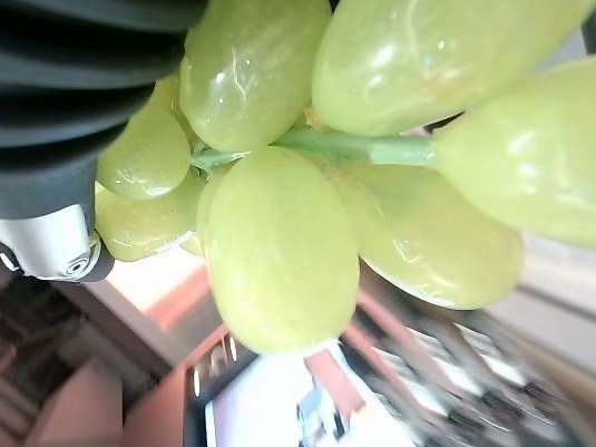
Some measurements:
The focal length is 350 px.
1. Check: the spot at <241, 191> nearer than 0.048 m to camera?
No.
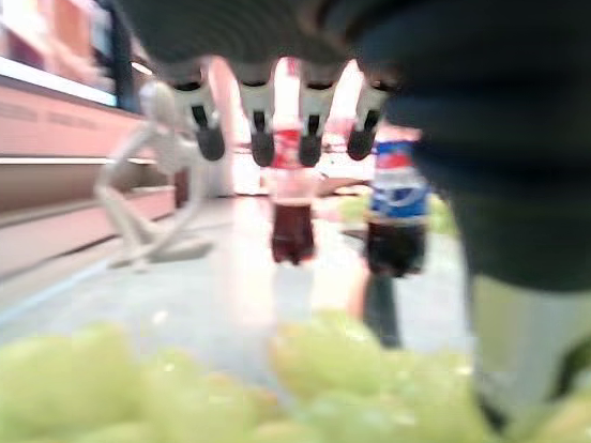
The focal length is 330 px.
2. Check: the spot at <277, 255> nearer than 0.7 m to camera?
Yes.
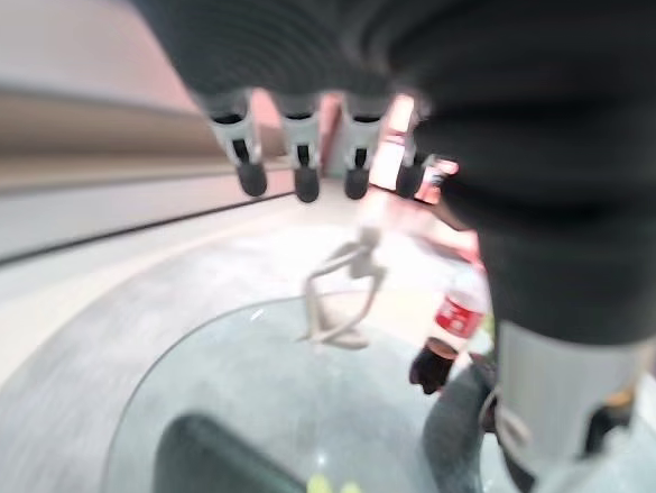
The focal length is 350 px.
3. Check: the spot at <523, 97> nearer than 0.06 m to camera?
Yes.
